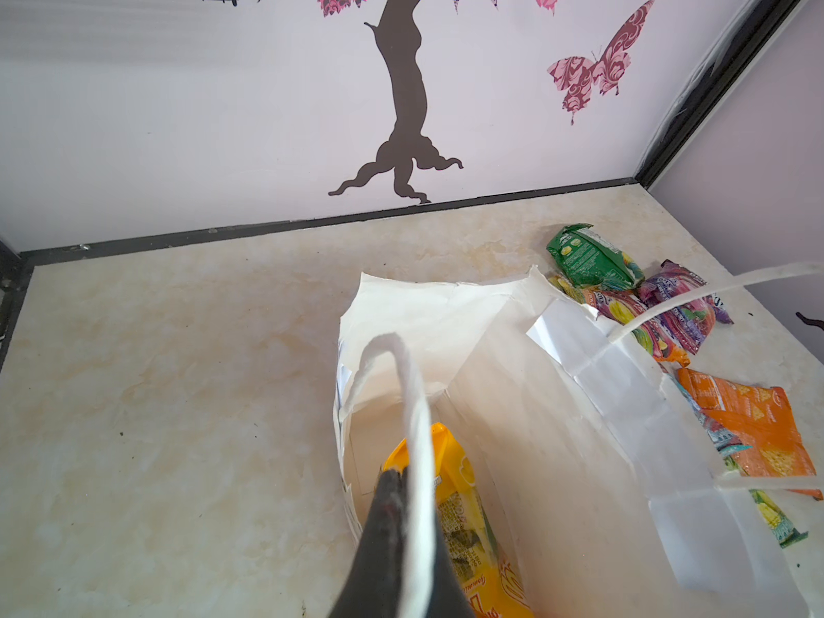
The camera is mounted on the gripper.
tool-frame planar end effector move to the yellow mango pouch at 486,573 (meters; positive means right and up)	[0.070, -0.209]
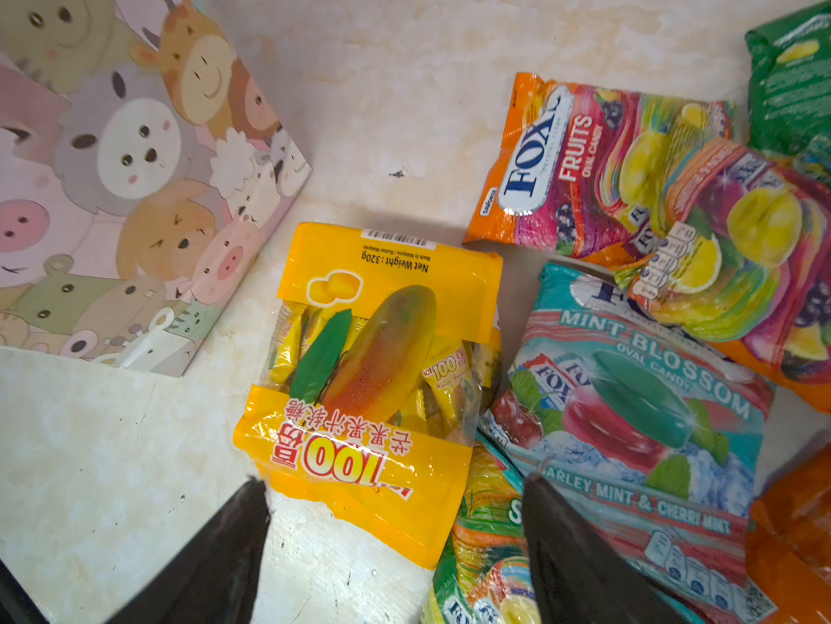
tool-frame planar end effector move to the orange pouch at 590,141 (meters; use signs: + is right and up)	[0.131, 0.072]
